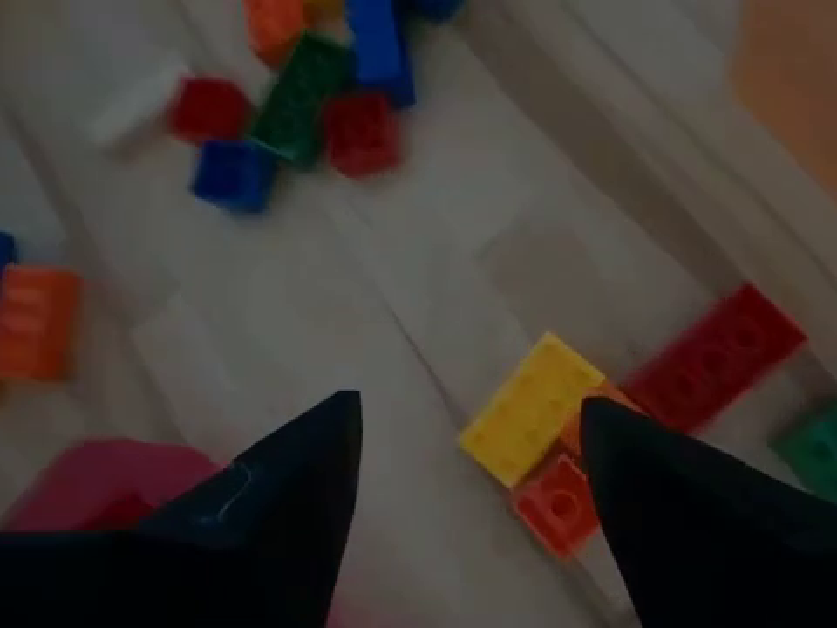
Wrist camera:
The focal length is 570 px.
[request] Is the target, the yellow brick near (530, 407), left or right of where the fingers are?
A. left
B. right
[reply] B. right
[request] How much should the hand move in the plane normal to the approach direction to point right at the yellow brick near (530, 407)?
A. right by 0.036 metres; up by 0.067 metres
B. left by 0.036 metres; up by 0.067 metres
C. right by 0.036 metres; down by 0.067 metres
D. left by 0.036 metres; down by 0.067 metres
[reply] C. right by 0.036 metres; down by 0.067 metres
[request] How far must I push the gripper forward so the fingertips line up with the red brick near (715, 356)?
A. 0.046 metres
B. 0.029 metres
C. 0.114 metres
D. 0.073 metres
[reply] C. 0.114 metres
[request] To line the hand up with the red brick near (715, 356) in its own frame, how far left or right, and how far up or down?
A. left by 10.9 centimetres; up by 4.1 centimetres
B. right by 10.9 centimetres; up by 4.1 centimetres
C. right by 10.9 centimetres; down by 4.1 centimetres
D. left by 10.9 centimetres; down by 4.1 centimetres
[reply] C. right by 10.9 centimetres; down by 4.1 centimetres
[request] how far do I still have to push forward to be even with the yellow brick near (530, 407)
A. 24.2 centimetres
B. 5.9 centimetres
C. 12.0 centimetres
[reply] C. 12.0 centimetres
